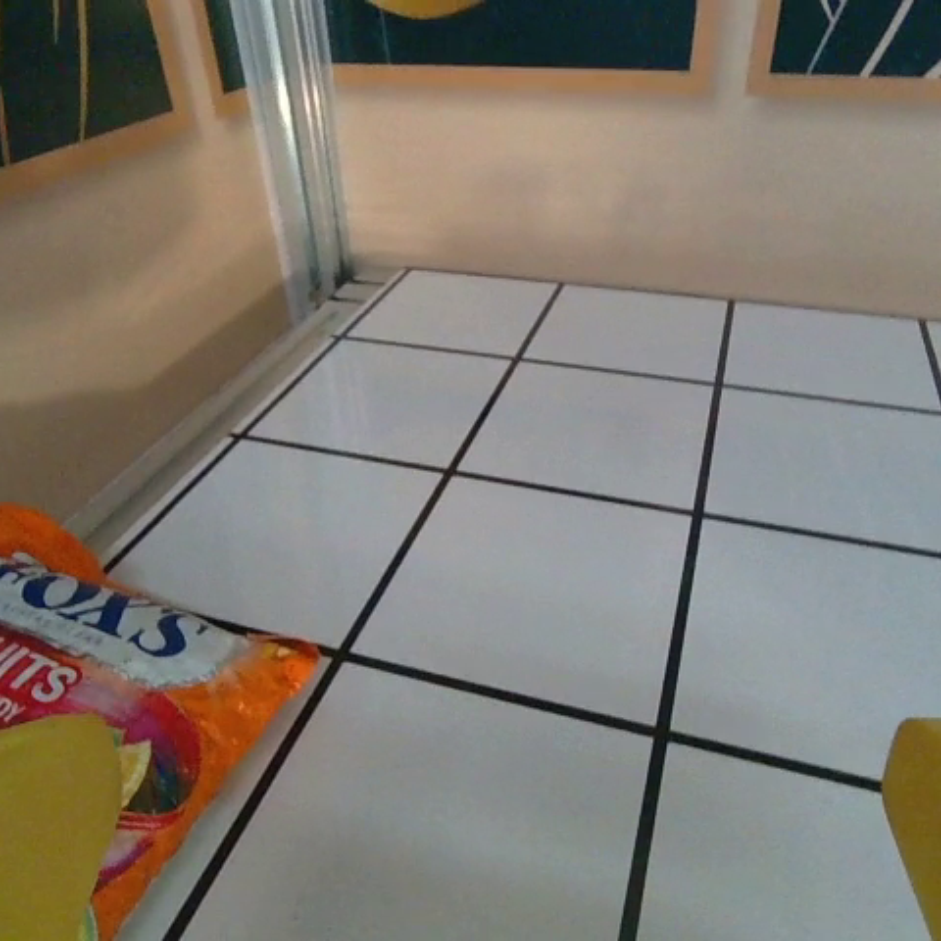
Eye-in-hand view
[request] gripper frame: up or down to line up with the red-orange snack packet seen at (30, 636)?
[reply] down
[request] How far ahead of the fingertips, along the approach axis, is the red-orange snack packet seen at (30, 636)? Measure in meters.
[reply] 0.094 m
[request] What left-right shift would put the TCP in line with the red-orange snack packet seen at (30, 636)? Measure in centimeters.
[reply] 12.3 cm to the left
